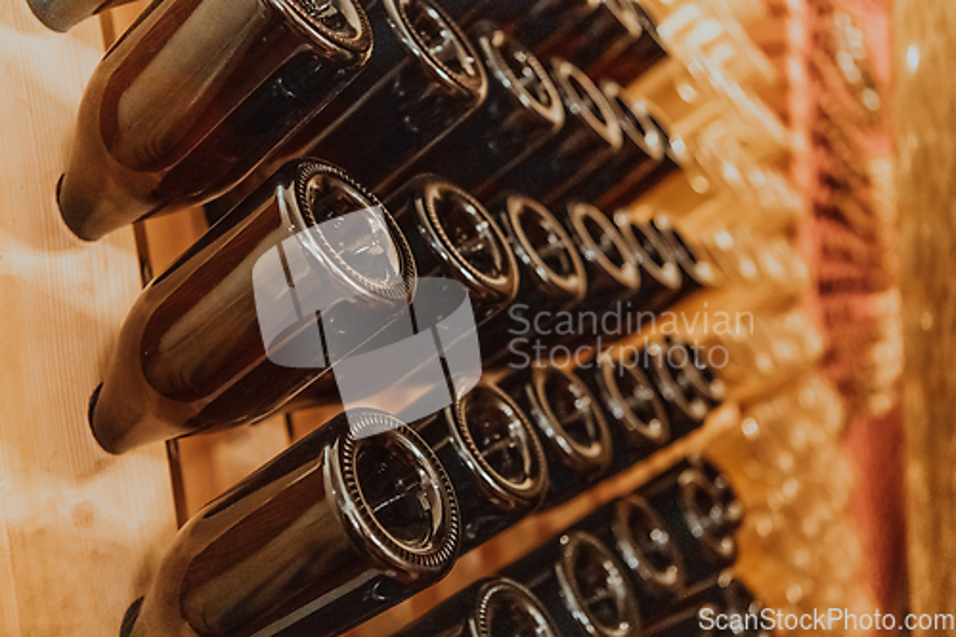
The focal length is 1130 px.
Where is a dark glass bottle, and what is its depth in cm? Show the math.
Pixel: (251, 310)
Edges: (98, 437), (377, 203)
Size in pixels = √((377 - 98)² + (437 - 203)²) = 364 px
Actual size ≈ 18.5 cm
Depth = focal length × actual size / size in pixels = 1130 × 18.5 / 364 = 57.4 cm
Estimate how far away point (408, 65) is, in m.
0.659
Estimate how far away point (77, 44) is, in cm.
67.3
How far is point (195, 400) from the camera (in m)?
0.589
